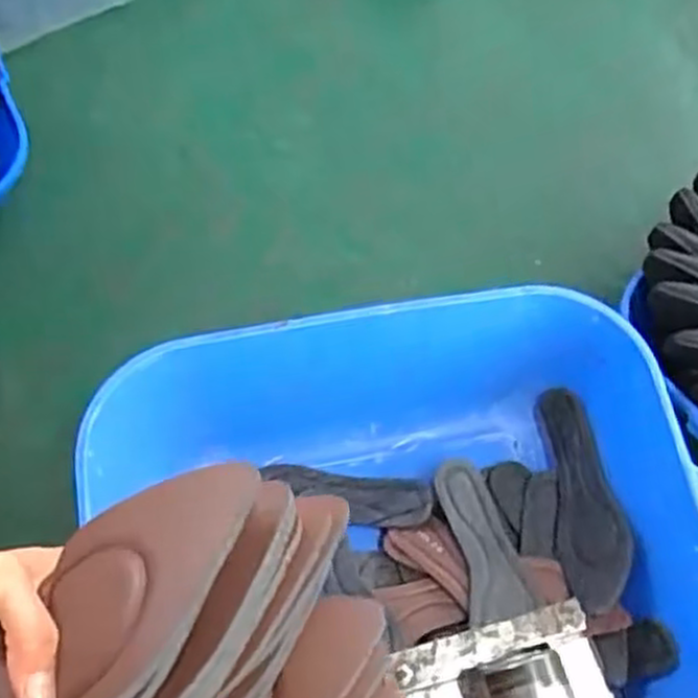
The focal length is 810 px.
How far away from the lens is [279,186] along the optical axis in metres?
1.624

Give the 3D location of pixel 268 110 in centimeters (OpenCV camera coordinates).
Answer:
(-16.6, -48.1, 166.9)

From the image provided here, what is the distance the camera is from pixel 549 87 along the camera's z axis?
1701mm

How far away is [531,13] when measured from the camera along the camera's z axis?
1.726 metres

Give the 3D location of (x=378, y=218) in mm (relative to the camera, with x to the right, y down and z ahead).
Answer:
(56, -246, 1572)

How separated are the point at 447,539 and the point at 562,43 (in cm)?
122.8

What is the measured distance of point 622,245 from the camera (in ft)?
5.223

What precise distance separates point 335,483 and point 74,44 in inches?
47.50

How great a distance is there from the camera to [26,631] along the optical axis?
0.306m

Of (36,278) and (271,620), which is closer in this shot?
(271,620)

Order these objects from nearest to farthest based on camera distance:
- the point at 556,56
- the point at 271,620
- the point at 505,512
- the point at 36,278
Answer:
the point at 271,620 → the point at 505,512 → the point at 36,278 → the point at 556,56

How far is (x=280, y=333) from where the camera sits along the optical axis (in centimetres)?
82.7

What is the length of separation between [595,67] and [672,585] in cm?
123.2

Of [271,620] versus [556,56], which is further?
[556,56]

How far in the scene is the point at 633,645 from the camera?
2.681 ft

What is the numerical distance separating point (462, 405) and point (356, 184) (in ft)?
2.554

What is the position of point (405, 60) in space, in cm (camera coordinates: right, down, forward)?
(11.6, -59.3, 170.7)

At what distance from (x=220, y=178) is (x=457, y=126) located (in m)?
0.484

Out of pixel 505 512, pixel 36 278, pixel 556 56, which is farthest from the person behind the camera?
pixel 556 56

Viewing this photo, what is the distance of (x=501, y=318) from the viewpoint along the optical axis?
862 mm

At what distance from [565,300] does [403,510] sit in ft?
0.939

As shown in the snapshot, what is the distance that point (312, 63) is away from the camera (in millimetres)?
1699

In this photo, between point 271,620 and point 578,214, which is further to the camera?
point 578,214
